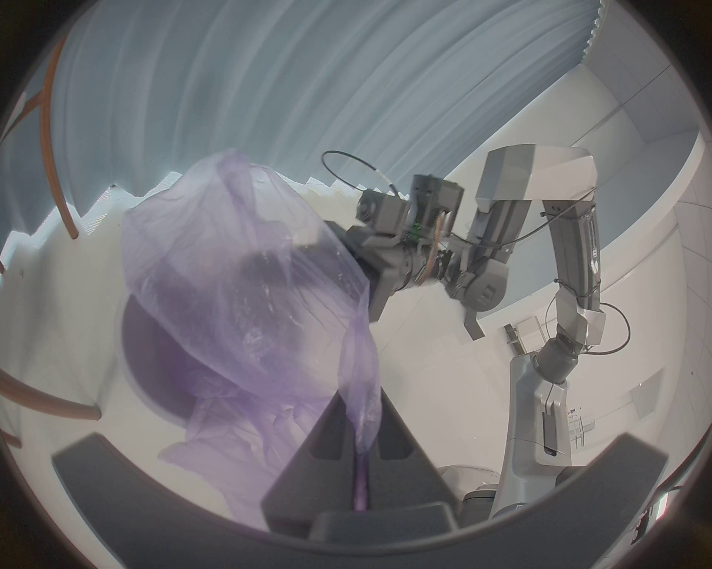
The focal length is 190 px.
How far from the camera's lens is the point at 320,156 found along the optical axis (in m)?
0.70

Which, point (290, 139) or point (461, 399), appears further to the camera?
point (461, 399)

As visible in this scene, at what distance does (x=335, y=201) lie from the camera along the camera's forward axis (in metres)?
0.97

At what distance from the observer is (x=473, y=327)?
1117mm

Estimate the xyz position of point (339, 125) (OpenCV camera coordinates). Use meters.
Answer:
(-0.063, -0.604, 0.593)

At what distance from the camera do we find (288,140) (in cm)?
55.1

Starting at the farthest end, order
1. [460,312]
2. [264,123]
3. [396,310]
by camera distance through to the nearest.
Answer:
[460,312], [396,310], [264,123]

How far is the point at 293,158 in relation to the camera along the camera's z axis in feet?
2.04

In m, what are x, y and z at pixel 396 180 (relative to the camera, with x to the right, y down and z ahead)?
(0.285, -0.734, 1.222)

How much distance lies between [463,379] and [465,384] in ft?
0.10

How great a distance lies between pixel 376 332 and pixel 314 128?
2.531ft

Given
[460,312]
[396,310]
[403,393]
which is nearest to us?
[403,393]

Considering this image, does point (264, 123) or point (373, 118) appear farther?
point (373, 118)

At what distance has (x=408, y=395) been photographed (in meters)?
0.61

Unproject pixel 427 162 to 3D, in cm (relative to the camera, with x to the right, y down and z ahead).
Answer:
(52.0, -89.4, 120.4)

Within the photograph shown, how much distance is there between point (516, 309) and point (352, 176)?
1253mm

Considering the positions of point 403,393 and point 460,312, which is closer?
point 403,393

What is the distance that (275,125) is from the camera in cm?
47.1

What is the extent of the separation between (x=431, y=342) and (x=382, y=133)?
998mm

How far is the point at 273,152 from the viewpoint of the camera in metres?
0.56

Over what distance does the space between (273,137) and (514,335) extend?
265.5cm

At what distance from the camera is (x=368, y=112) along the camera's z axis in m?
0.58

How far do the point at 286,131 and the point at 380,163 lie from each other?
1.940 feet
